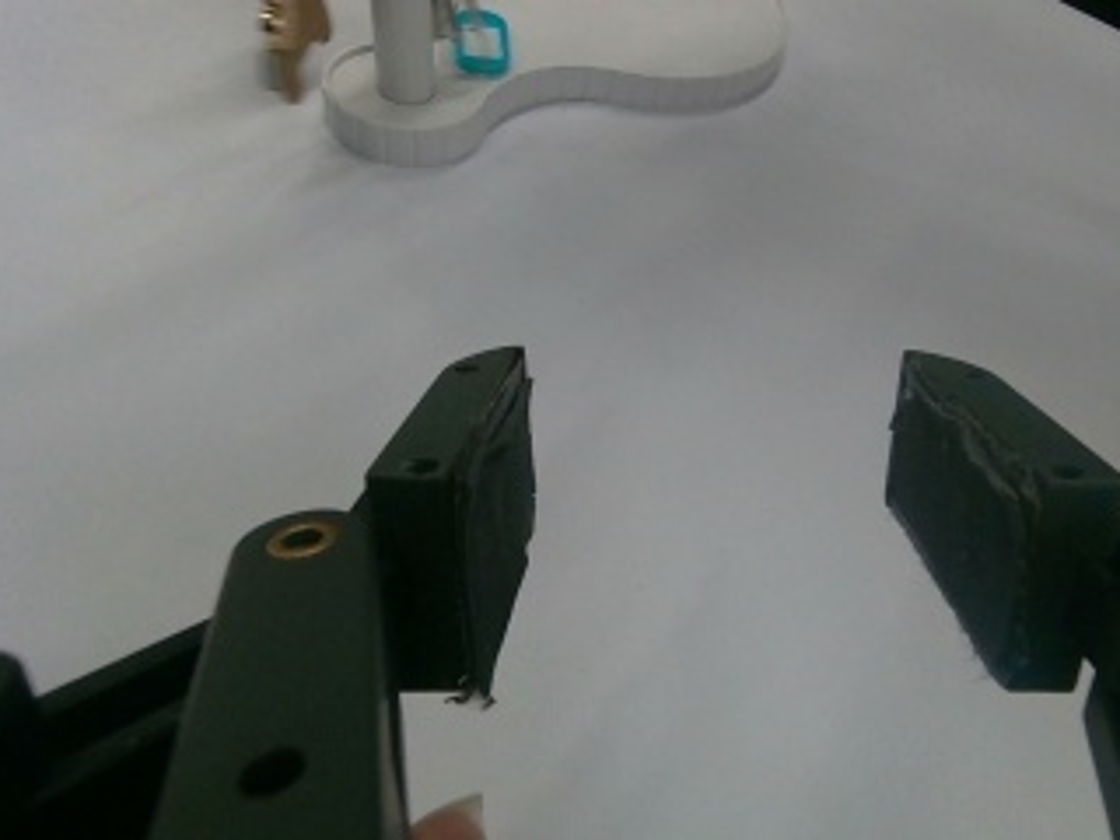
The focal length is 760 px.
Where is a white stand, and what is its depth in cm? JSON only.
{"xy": [635, 54], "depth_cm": 33.0}
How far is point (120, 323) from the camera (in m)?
0.212
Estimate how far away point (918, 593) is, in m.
0.218
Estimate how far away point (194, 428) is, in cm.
19.9
